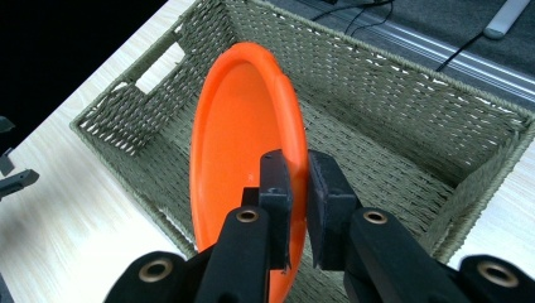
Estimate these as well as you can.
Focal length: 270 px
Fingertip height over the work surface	23.9 cm
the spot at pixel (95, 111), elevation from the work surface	11.2 cm
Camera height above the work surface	34.5 cm
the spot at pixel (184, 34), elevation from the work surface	10.1 cm
